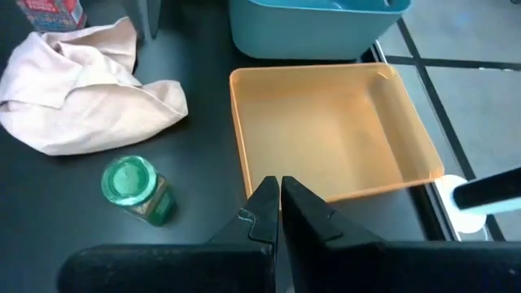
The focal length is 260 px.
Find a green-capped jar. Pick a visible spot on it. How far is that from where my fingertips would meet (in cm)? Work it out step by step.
Where the fingertips would meet: at (284, 190), depth ≈ 10.9 cm
Green-capped jar: at (134, 187), depth ≈ 22.4 cm
Ahead = object depth - fingertip depth = 22.4 - 10.9 = 11.5 cm
Right of the fingertips ≈ -11.6 cm
Down from the fingertips ≈ 1.7 cm
Distance = √(ahead² + right² + down²) = √(11.5² + (-11.6)² + 1.7²) = 16.4 cm
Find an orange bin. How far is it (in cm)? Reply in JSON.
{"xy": [330, 129], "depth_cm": 41.0}
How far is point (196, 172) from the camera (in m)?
0.349
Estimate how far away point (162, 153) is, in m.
0.352
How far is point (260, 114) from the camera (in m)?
0.401
